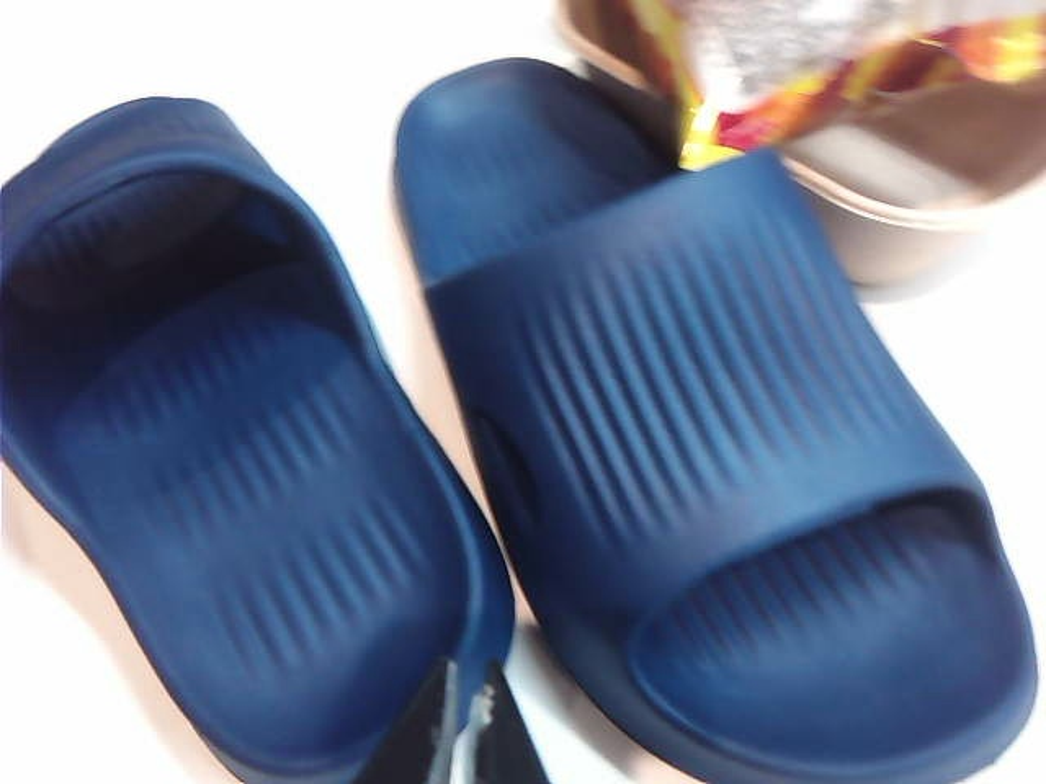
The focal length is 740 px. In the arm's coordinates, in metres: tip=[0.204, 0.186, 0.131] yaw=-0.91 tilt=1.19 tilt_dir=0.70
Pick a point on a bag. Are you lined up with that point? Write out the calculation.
Bag: at (786, 49)
Where the gripper would land, going straight down: below the picture
Error right in the picture ≈ 0.068 m
Error up in the picture ≈ 0.153 m
Picture right, in the arm's axes = (cos(yaw), sin(yaw)) = (cos(-0.91), sin(-0.91)) = (0.614, -0.790)
Picture up, in the arm's axes = (-sin(yaw), cos(yaw)) = (0.790, 0.614)
Move = error right × picture right + error up × picture up = 0.068 × (0.614, -0.790) + 0.153 × (0.790, 0.614) = (0.163, 0.040) m
Goal = tip + move = (0.204, 0.186) + (0.163, 0.040) = (0.367, 0.226) m
Length of the move = √(0.163² + 0.040²) = 0.168 m
Lined up (within 0.02 m)? 0.168 ≥ 0.02, so no
